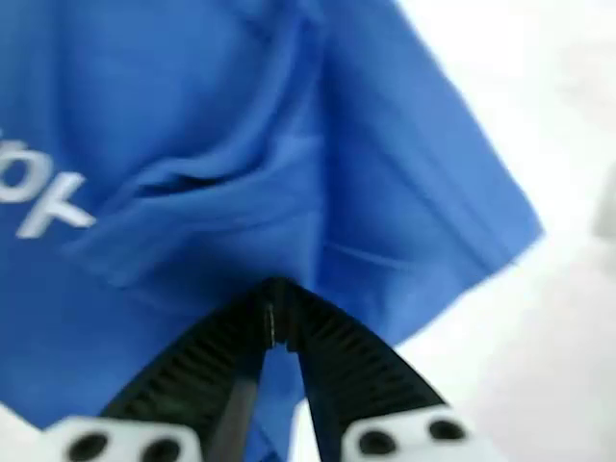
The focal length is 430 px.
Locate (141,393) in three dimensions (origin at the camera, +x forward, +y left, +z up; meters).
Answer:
(0.086, 0.033, -0.032)

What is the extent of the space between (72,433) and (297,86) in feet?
0.273

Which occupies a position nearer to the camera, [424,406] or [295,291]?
[424,406]

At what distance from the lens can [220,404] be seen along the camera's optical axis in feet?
0.275

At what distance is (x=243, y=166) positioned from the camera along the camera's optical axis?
110 mm

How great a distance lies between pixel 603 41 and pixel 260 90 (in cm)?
9.6

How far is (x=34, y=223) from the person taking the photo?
0.117m

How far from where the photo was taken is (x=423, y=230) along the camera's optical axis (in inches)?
4.59

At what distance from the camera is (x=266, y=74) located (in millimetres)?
100

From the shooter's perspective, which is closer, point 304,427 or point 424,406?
point 424,406

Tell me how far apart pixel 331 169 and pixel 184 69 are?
43 millimetres

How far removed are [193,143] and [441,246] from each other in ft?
0.232

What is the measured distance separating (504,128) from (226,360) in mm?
102

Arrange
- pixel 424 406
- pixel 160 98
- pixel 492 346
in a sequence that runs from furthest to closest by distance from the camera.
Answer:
pixel 492 346
pixel 160 98
pixel 424 406

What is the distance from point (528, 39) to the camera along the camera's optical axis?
118 millimetres

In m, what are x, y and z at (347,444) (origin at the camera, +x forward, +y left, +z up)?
(0.073, -0.007, -0.036)

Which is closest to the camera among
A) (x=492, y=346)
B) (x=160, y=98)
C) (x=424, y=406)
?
(x=424, y=406)

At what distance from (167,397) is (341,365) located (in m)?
0.036

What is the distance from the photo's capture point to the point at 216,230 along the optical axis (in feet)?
0.383

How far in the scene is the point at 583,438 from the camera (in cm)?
19.9

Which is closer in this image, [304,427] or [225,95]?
[225,95]

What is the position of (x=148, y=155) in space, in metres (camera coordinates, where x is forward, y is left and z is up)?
(0.109, 0.040, 0.019)

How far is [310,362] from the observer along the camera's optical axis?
0.098 meters
